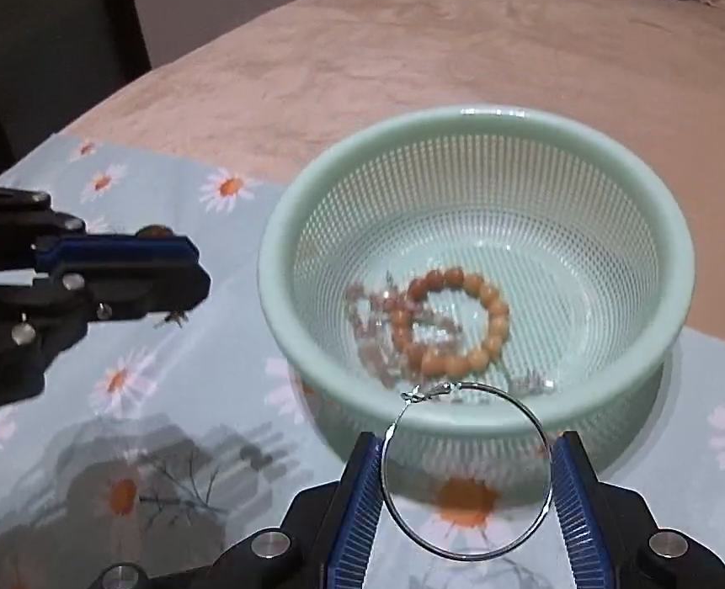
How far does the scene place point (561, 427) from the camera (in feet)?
0.563

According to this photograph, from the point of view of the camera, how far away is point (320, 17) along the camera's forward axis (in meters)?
0.811

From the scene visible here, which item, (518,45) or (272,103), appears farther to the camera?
(518,45)

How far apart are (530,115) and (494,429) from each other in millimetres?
198

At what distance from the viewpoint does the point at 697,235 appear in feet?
1.035

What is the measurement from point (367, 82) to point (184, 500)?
1.546ft

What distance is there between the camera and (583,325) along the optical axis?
10.74 inches

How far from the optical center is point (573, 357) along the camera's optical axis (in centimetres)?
26.2

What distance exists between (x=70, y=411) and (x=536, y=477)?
0.931ft

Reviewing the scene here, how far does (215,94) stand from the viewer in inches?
24.42

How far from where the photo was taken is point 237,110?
22.32 inches

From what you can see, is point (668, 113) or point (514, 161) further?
point (668, 113)

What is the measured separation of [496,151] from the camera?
0.996ft

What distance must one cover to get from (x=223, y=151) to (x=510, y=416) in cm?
41.4

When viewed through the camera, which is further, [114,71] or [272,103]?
[114,71]

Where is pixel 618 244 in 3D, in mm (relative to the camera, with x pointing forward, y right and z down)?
(267, 144, -30)

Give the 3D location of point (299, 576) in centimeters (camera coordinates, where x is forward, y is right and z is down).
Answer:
(7.5, -1.2, 4.5)
